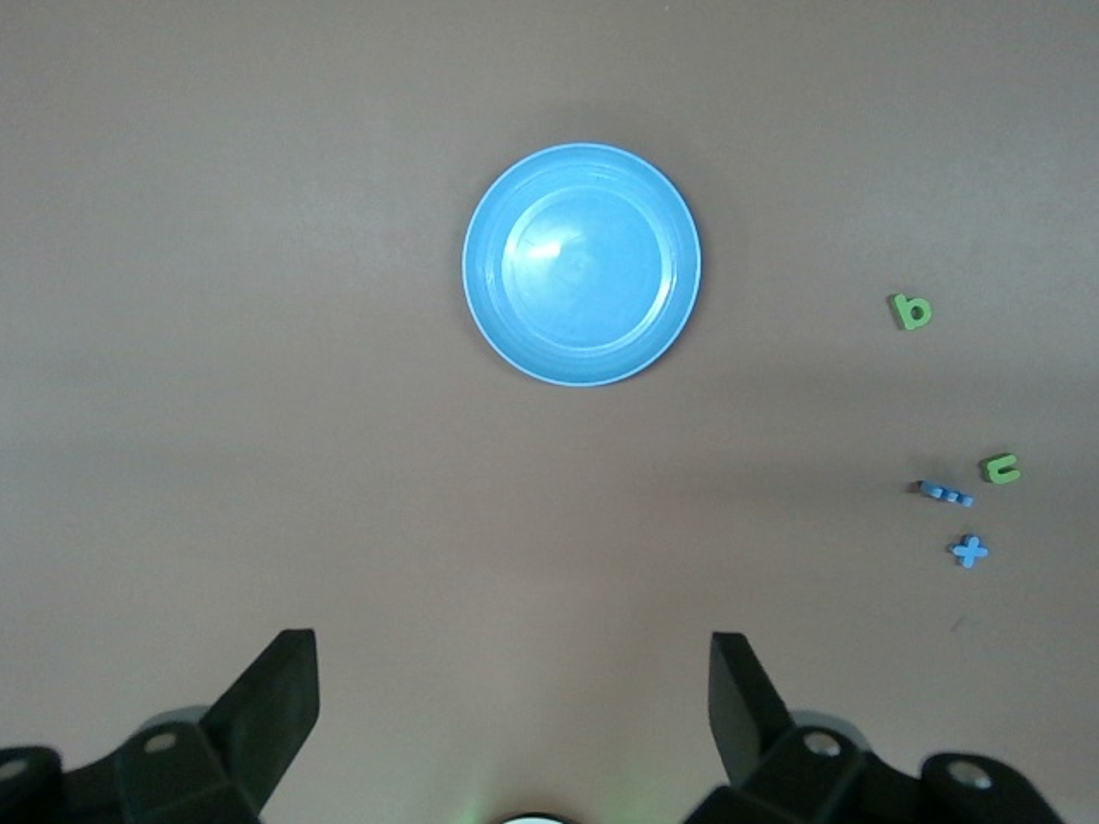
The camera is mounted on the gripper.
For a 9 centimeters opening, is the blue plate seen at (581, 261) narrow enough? no
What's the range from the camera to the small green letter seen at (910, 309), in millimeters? Looks like 560 millimeters.
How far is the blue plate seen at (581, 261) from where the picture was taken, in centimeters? Roughly 57.5 centimeters from the viewpoint.
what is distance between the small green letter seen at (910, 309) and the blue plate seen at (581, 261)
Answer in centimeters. Close to 28.3 centimeters.
